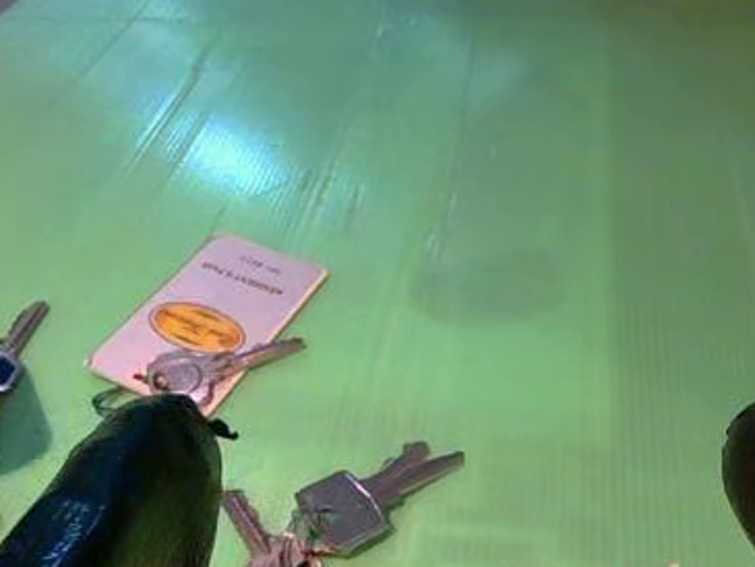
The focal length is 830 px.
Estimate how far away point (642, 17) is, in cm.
44.0
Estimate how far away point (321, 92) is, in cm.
40.3
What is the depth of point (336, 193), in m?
0.343
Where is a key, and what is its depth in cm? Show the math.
Position in the image: (346, 508)
Edges: (311, 529), (461, 455)
Size in pixels = sqrt((461 - 311)^2 + (529 - 455)^2) = 167 px
True size: about 4.9 cm
Depth = focal length * true size / size in pixels = 830 * 4.9 / 167 = 24.4 cm
